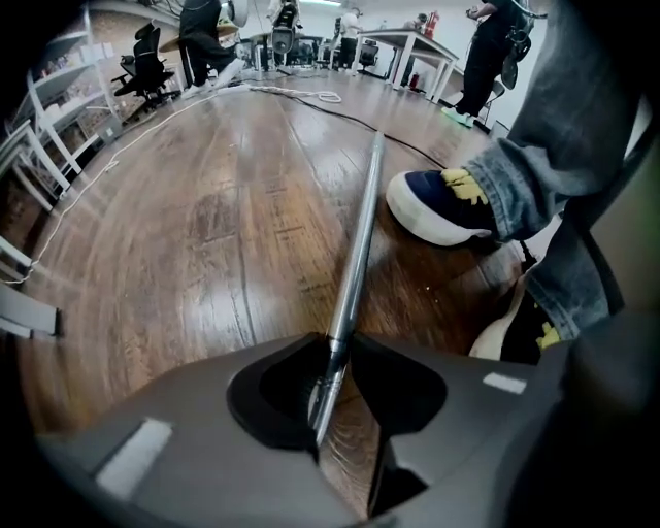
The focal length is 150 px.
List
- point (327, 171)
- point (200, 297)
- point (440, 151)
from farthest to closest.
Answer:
point (440, 151) → point (327, 171) → point (200, 297)

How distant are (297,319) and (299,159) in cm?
23.5

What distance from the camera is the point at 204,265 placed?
13.4 cm

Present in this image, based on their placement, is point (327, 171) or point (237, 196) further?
point (327, 171)

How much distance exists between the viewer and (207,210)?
16.0 centimetres

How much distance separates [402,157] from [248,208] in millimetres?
330

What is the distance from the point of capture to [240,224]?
0.523 ft

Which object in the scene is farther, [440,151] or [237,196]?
[440,151]

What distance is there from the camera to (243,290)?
0.13 metres

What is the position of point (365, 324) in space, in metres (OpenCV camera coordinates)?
(0.034, 0.061, 0.141)

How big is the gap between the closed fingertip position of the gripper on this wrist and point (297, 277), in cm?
6.4

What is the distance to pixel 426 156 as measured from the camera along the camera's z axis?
0.32m

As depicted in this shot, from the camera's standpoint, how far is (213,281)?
0.13 metres

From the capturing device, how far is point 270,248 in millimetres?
153

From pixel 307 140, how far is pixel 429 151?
34.9cm

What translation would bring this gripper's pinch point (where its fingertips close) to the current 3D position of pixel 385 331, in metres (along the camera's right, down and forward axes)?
(0.046, 0.017, 0.031)

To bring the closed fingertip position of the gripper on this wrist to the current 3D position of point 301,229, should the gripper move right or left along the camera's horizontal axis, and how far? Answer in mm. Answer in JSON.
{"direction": "left", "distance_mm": 40}

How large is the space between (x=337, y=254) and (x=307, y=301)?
58 mm

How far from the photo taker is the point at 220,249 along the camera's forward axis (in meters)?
0.14

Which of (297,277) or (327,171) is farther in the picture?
(327,171)

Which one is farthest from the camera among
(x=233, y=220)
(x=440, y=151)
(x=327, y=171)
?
(x=440, y=151)

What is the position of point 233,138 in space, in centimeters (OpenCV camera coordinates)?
(-19.8, -25.0, 23.8)

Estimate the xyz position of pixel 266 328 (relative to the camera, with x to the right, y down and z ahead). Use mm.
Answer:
(-54, 58, 121)

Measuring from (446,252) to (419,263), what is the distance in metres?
0.06

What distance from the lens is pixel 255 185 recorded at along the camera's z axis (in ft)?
0.61

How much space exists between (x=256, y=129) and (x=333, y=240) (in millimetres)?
329
